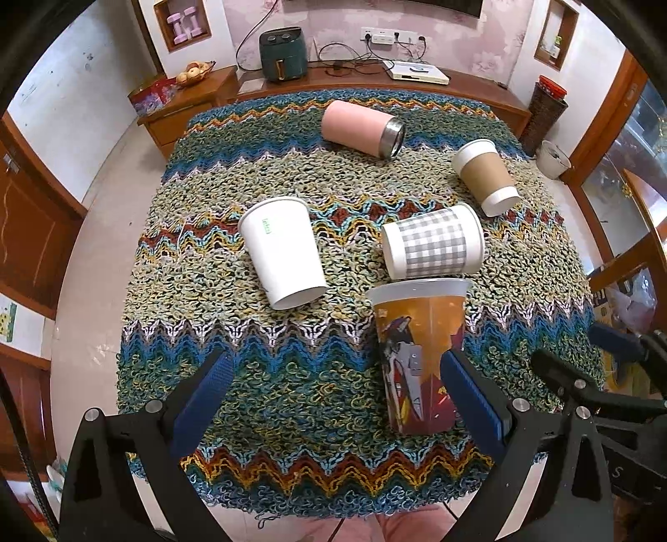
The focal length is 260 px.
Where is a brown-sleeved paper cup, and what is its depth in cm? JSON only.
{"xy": [478, 162], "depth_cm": 25.1}
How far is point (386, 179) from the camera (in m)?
0.31
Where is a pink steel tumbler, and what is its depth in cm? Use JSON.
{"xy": [369, 130], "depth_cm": 28.2}
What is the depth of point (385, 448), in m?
0.19
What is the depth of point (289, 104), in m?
0.40
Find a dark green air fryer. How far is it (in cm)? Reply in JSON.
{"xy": [288, 68], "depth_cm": 91.8}
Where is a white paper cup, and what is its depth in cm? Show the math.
Location: (276, 230)
Edges: (252, 262), (315, 242)
Apparent size = √((315 - 252)² + (262 - 242)²) = 66 px
True size ≈ 5.8 cm
Distance = focal length × true size / apparent size = 260 × 5.8 / 66 = 22.8 cm
